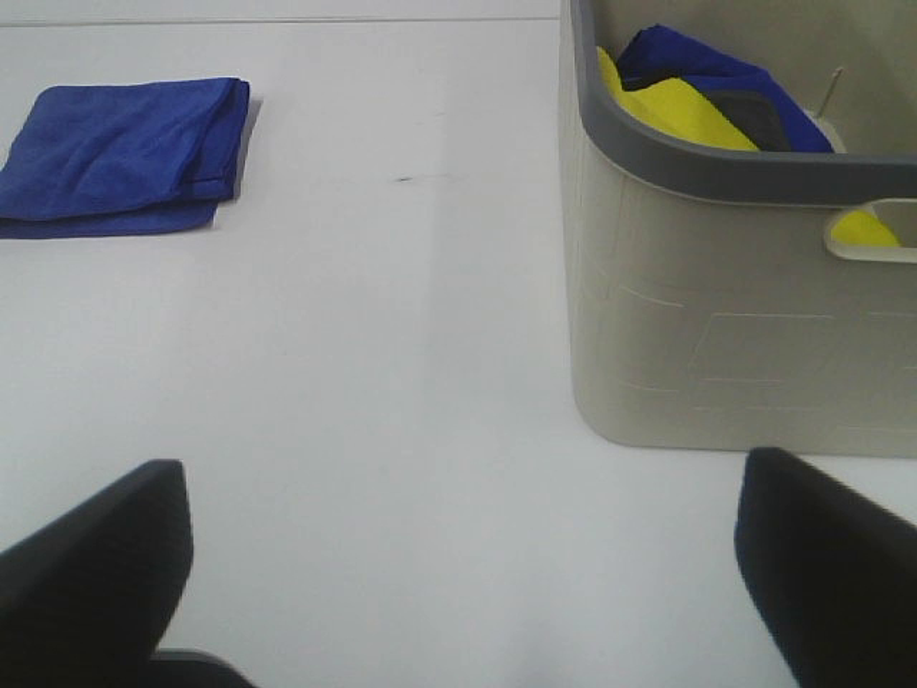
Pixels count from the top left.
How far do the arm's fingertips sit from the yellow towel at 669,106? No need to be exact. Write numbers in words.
four hundred millimetres
